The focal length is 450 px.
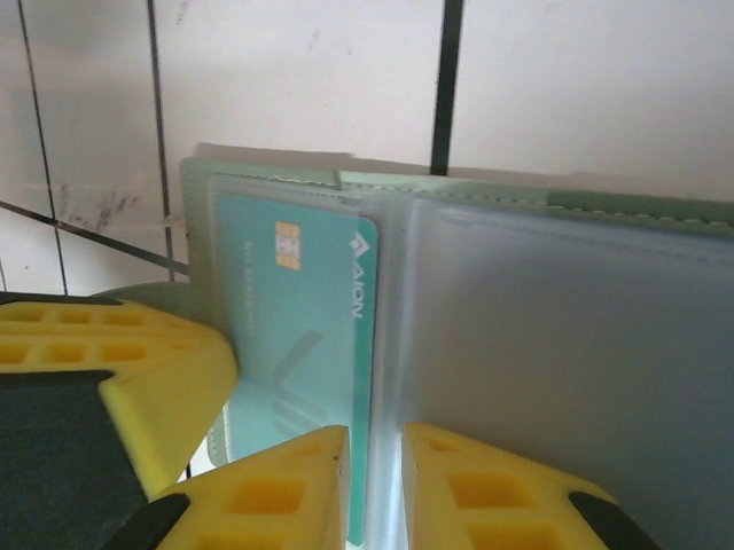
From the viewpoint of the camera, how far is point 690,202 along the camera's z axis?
0.209 feet

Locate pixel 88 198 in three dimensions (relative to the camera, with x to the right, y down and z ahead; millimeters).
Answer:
(-113, -33, 183)

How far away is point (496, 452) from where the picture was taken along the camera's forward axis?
7.6 cm

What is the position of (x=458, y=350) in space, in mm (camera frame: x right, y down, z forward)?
(18, 14, 89)

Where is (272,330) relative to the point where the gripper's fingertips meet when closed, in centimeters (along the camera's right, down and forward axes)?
(-2.7, -2.1, 2.9)

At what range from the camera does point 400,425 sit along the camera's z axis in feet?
0.333

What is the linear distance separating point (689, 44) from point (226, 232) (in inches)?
4.21

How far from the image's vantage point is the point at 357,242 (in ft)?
0.323

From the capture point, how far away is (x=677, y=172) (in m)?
0.064

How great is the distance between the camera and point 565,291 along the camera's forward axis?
0.245 feet

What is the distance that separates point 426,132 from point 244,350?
8.2 cm

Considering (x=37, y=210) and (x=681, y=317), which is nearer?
(x=681, y=317)

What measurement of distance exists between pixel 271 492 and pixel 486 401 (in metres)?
0.043

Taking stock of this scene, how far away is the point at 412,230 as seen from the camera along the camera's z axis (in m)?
0.090

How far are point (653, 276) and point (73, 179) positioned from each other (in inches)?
8.25

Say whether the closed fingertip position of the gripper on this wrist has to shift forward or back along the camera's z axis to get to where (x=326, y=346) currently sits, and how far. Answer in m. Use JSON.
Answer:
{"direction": "forward", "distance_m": 0.017}

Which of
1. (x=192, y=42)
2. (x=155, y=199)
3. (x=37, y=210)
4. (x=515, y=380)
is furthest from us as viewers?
(x=37, y=210)

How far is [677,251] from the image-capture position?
0.065 m

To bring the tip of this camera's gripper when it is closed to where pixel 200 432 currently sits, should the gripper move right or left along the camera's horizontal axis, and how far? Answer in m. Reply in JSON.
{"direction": "left", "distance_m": 0.045}

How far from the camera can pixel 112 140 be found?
0.161 metres

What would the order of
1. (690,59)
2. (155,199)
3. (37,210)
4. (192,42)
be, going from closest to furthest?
(690,59)
(192,42)
(155,199)
(37,210)

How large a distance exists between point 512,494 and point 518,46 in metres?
0.071

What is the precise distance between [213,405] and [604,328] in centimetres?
9.7

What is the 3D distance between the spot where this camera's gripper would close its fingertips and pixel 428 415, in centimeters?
1.3

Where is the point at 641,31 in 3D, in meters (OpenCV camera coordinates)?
(0.039, -0.035, 0.063)

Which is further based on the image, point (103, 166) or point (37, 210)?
point (37, 210)
